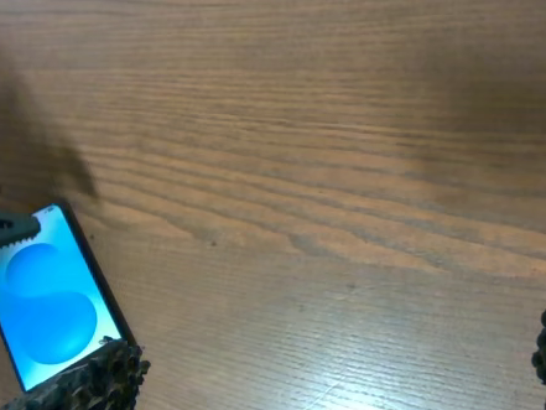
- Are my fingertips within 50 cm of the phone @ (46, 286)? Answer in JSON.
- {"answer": true}
